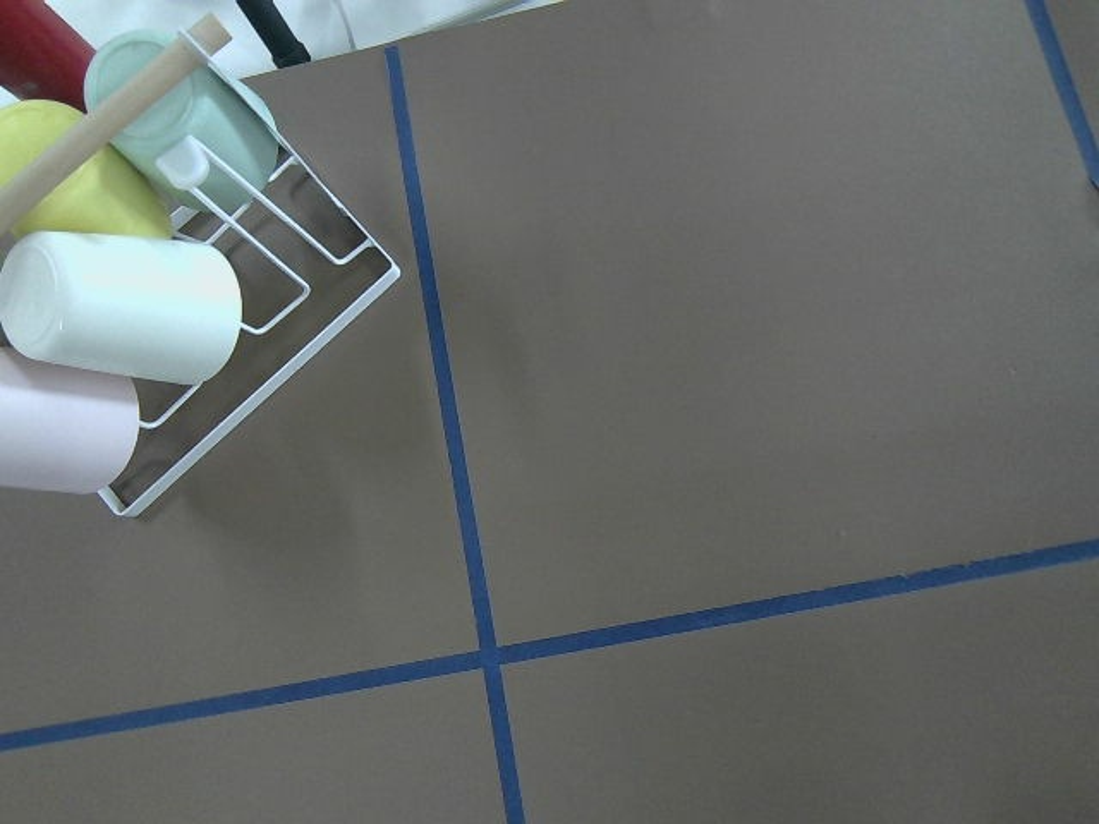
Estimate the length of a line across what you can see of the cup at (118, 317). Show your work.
Real size ≈ 6.4 cm
Endpoints: (114, 373), (125, 238)
Size in pixels = sqrt((125 - 114)^2 + (373 - 238)^2) = 135 px
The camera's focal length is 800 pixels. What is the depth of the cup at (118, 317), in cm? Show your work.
Distance from the camera = focal length * real size / size in pixels = 800 * 6.4 / 135 = 37.9 cm
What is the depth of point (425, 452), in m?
0.48
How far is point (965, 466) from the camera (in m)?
0.45
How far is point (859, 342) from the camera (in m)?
0.46
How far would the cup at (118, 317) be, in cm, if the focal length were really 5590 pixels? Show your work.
Distance from the camera = focal length * real size / size in pixels = 5590 * 6.4 / 135 = 265.0 cm
